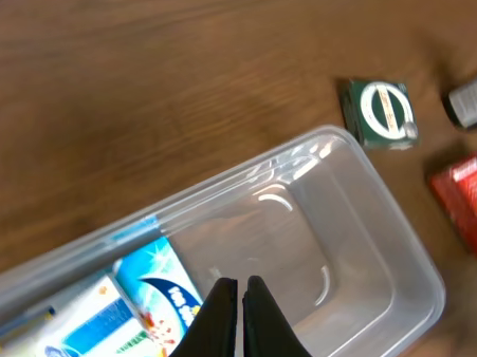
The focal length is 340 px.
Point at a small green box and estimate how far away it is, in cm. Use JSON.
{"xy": [377, 109], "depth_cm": 31.4}
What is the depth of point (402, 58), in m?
0.38
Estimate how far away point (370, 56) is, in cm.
37.2
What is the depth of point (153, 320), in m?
0.22
